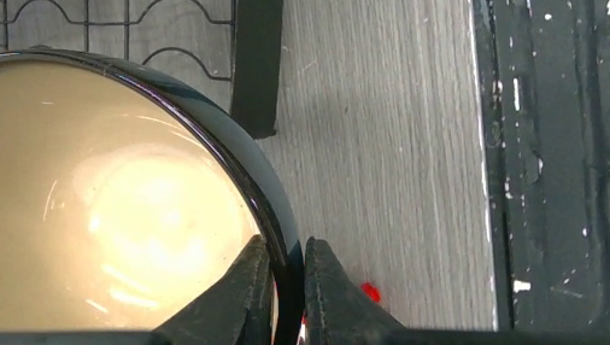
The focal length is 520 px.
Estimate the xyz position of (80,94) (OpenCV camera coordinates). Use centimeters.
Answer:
(-6.5, -2.2, 14.8)

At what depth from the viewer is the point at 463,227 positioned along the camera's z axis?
12.16 inches

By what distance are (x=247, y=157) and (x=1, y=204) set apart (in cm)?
9.4

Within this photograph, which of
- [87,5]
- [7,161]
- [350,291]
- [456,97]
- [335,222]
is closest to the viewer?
[350,291]

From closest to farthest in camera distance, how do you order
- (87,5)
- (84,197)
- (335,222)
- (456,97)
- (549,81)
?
(84,197), (549,81), (456,97), (335,222), (87,5)

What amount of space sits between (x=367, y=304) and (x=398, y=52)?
24.6 centimetres

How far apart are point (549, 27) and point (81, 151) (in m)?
0.239

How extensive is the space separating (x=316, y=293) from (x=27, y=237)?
12.8 cm

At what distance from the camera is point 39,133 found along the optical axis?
0.159m

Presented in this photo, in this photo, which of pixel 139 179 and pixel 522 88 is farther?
pixel 522 88

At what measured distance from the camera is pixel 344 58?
1.069ft

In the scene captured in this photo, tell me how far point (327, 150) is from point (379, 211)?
5.1 cm

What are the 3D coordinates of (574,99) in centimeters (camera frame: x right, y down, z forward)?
(14.2, -3.8, 27.6)

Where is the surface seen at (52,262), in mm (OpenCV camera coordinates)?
(-90, 32, 182)

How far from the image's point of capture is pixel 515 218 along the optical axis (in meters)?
0.296

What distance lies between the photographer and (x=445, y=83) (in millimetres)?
303

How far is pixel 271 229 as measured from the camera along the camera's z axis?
121 mm

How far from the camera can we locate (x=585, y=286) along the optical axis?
0.284m

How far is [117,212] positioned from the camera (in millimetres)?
188

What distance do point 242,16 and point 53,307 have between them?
0.169 metres

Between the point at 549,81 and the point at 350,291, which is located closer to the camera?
the point at 350,291

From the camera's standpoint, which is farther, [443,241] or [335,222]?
[335,222]

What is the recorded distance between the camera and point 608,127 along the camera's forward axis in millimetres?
271
